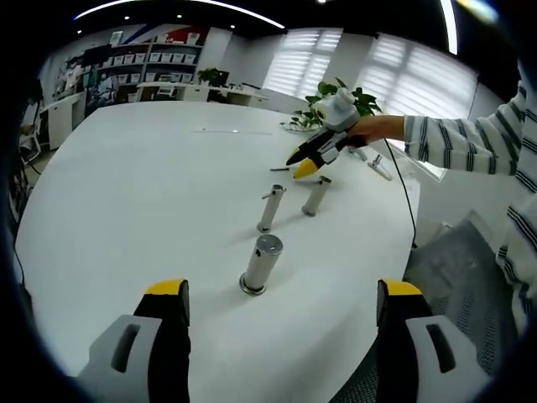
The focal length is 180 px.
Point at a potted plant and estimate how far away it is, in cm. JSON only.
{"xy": [306, 121], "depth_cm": 73.9}
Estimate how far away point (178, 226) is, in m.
0.179
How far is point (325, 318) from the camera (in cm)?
14.9
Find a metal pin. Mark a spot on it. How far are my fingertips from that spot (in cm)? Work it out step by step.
Where the fingertips would meet: at (285, 288), depth ~ 11.6 cm
Metal pin: at (269, 247), depth ~ 12.0 cm
Forward = object depth - fingertip depth = 12.0 - 11.6 = 0.4 cm
Right of the fingertips ~ -1.1 cm
Down from the fingertips ~ -2.9 cm
Total distance = sqrt(forward**2 + right**2 + down**2) = sqrt(0.4**2 + (-1.1)**2 + (-2.9)**2) = 3.1 cm
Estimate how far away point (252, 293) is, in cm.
14.9
